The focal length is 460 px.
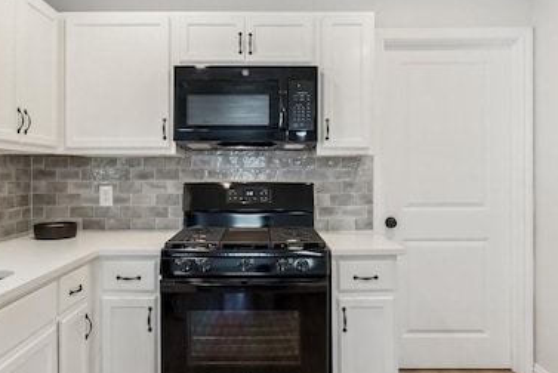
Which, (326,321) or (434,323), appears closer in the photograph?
(326,321)

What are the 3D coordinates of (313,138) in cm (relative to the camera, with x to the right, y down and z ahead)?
(19, -26, 245)

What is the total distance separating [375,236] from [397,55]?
1.18 m

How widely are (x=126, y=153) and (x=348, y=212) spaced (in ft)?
4.48

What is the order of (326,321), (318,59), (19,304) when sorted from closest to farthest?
(19,304)
(326,321)
(318,59)

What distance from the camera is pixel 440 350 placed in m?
2.95

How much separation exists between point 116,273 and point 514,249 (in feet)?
7.78

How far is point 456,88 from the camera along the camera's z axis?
2.91 metres

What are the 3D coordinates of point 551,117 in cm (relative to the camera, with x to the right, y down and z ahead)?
(161, -41, 265)

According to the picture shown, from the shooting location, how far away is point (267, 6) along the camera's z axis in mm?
2843

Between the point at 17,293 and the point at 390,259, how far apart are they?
61.0 inches

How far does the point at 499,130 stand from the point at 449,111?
0.34 meters

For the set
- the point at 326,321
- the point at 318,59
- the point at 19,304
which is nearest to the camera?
the point at 19,304

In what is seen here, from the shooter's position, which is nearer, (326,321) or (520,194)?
(326,321)

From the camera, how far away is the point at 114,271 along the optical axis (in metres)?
2.21

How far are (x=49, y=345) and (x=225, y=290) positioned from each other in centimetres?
72

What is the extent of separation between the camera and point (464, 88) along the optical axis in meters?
2.91

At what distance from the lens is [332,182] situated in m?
2.85

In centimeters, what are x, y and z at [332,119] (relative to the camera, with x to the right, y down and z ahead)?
(30, -38, 254)

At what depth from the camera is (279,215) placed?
9.04 ft

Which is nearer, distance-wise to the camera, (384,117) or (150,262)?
(150,262)

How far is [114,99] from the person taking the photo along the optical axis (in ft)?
8.39

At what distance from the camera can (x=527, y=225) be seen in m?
2.83
